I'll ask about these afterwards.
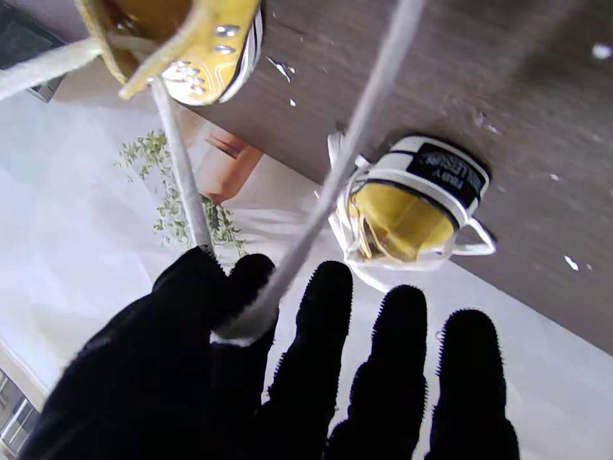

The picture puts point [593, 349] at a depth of 46.3 cm.
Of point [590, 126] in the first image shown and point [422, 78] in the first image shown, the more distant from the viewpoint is point [422, 78] in the first image shown.
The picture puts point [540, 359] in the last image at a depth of 46.7 cm.
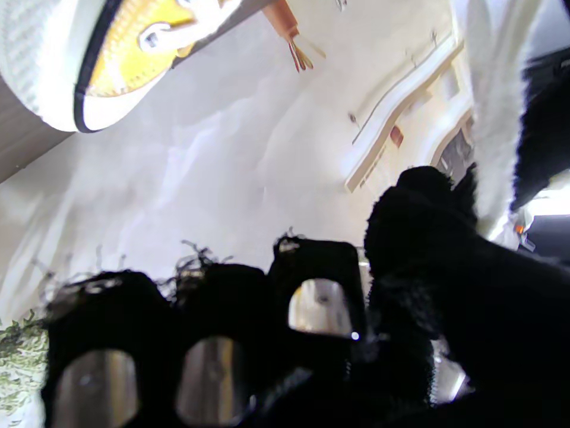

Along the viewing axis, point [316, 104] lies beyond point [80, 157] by 24.5 cm.
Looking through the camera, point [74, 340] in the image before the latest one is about 53.5 cm away.
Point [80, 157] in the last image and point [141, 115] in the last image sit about 9.5 cm from each other.
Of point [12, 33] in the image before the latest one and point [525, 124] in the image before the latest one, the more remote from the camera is point [12, 33] in the image before the latest one.
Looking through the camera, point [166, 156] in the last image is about 42.9 cm away.
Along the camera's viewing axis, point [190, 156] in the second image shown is 45.1 cm out.
